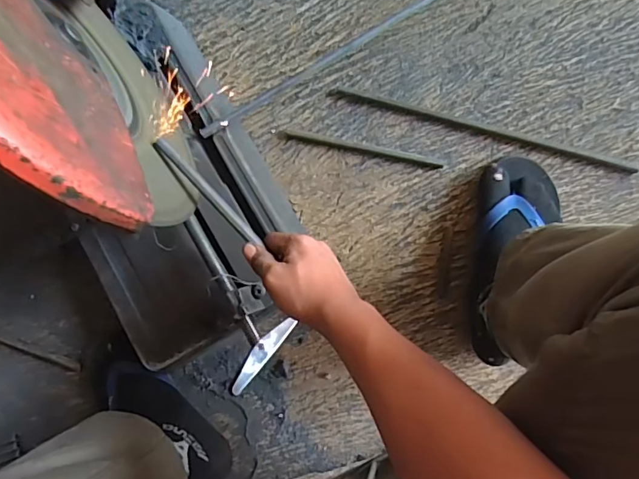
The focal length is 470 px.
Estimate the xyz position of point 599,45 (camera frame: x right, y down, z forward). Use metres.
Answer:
(0.366, -0.254, 0.581)

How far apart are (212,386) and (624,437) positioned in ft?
1.866

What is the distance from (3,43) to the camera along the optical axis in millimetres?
288

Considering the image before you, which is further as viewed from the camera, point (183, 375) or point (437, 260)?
point (183, 375)

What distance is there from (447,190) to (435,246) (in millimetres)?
76

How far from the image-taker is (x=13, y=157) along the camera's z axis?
26.6 cm

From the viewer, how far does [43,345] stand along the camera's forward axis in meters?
0.724

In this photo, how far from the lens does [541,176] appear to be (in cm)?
57.7

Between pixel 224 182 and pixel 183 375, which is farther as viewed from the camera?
pixel 183 375

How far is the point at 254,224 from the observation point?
60.6cm

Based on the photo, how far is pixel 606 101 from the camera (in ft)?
1.895

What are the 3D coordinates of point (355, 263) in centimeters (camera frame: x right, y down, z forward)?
(5.1, 3.2, 64.1)

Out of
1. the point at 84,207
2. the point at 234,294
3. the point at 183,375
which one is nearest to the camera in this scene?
the point at 84,207

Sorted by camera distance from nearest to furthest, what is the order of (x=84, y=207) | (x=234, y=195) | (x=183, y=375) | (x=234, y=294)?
(x=84, y=207), (x=234, y=294), (x=234, y=195), (x=183, y=375)

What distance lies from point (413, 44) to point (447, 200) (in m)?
0.220

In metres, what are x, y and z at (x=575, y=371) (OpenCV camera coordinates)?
(0.125, 0.065, 0.220)

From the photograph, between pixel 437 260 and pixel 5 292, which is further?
pixel 5 292

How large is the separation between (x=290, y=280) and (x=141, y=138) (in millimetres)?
197

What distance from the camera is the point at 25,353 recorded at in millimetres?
729

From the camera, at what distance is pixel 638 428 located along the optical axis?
0.187 meters

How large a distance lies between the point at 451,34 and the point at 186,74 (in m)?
0.356

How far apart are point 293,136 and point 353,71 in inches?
4.81

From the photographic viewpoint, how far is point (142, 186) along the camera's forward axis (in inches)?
13.59
